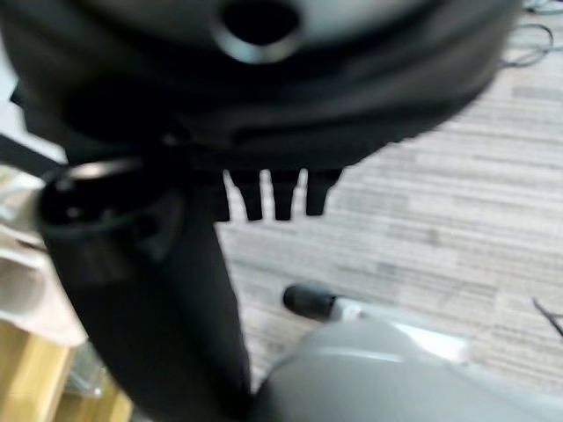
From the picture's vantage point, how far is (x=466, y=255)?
521 mm

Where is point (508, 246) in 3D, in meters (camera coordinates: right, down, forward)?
(0.440, 0.050, 0.509)

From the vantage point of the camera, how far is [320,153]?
0.070 metres

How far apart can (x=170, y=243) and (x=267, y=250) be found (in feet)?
1.810

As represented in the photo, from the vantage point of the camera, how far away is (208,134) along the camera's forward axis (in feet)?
0.200

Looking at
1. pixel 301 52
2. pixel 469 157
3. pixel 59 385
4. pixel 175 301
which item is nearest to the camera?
pixel 301 52

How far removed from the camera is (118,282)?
67 millimetres

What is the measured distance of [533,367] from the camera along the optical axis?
0.452m

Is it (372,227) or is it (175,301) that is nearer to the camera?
(175,301)

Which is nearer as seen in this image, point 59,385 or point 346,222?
point 59,385

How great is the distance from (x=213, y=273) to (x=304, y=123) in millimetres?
55

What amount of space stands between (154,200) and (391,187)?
1.941 ft

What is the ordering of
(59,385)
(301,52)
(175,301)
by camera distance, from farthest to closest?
(59,385)
(175,301)
(301,52)

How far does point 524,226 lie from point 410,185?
0.220m

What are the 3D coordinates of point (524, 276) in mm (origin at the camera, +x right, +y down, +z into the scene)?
(455, 104, 490)

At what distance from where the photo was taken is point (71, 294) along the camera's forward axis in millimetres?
69

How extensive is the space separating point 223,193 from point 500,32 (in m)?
0.078

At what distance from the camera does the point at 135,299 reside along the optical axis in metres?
0.071

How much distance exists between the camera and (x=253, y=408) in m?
0.101

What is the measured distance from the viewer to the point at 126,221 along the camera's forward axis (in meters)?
0.061

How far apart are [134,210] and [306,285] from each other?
1.752 ft

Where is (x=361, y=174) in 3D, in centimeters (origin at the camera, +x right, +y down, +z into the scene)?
(18.5, -10.5, 60.7)

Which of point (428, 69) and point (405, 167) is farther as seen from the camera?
point (405, 167)
